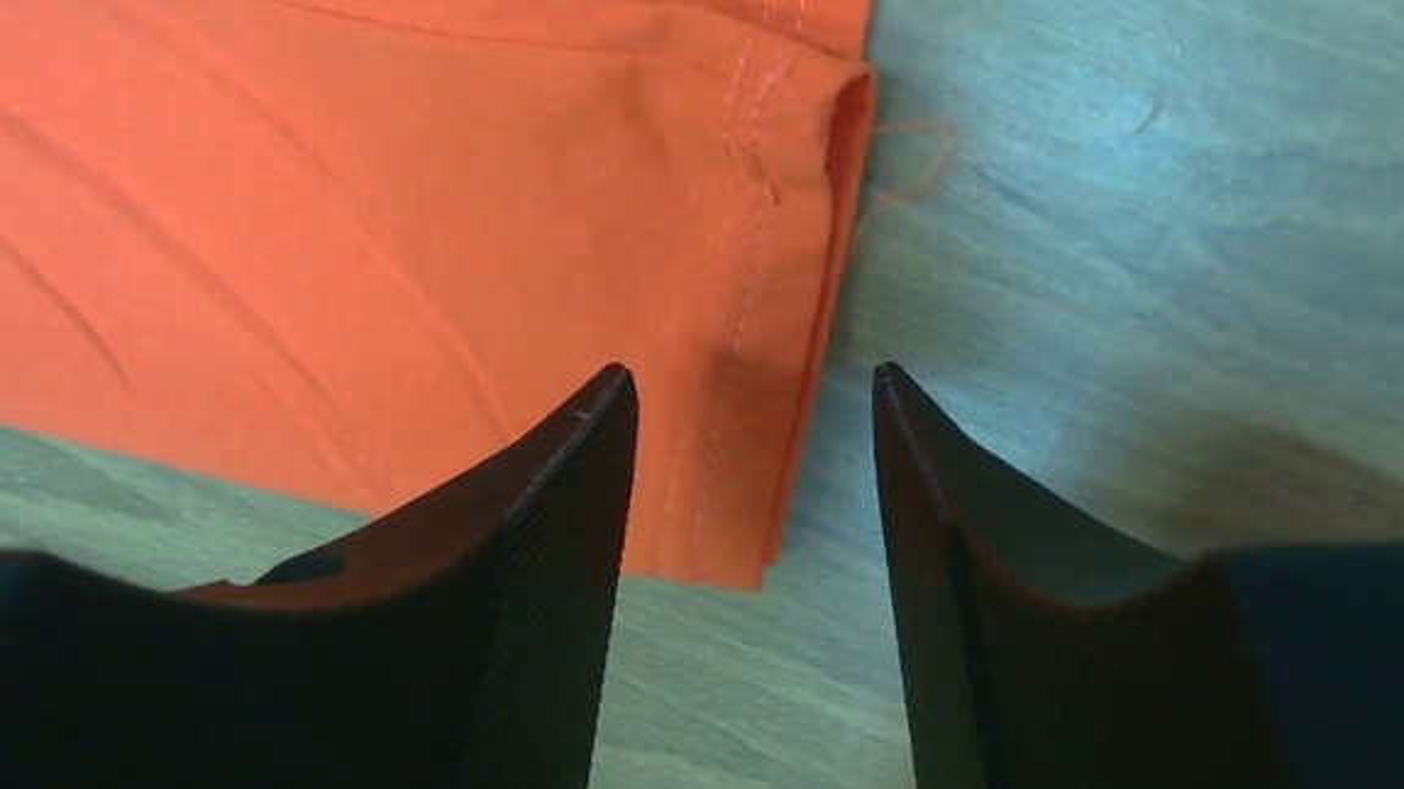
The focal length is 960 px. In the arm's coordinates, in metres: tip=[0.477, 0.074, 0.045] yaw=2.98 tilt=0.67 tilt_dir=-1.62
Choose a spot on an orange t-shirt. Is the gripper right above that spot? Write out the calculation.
Orange t-shirt: at (435, 84)
Spot straight below the gripper: (768, 333)
Gap right in the image ≈ -0.059 m
Gap up in the image ≈ 0.045 m
Image right, in the arm's axes = (cos(yaw), sin(yaw)) = (cos(2.98), sin(2.98)) = (-0.987, 0.161)
Image up, in the arm's axes = (-sin(yaw), cos(yaw)) = (-0.161, -0.987)
Move = gap right · image right + gap up · image up = -0.059 · (-0.987, 0.161) + 0.045 · (-0.161, -0.987) = (0.051, -0.054) m
Target = tip + move = (0.477, 0.074) + (0.051, -0.054) = (0.528, 0.020) m
Distance to move = √(0.051² + (-0.054)²) = 0.074 m
Lined up (within 0.02 m)? 0.074 ≥ 0.02, so no
